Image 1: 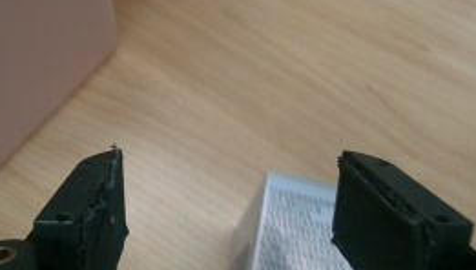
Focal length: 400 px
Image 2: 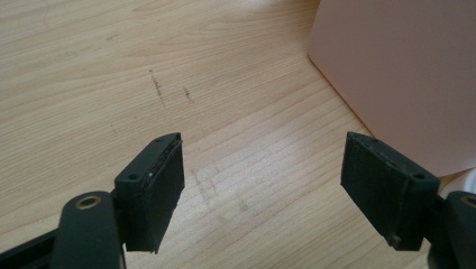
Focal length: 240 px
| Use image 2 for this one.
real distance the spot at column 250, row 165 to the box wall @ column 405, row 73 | 113 millimeters. |
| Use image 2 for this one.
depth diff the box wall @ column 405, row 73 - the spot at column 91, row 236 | 89 millimeters. |
